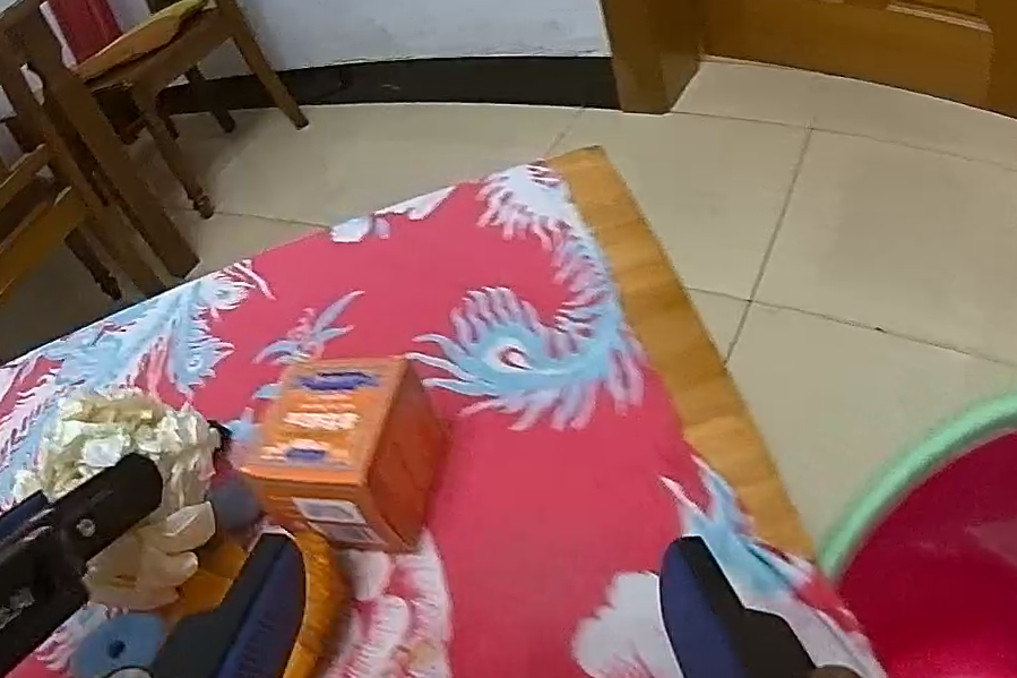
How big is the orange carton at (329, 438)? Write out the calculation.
Physical span ≈ 6.0 cm
Edge pixels: (263, 420), (437, 470)
Span in the image = √((437 - 263)² + (470 - 420)²) = 181 px
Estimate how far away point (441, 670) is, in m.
0.193
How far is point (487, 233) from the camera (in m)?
0.325
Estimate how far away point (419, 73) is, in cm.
161.0
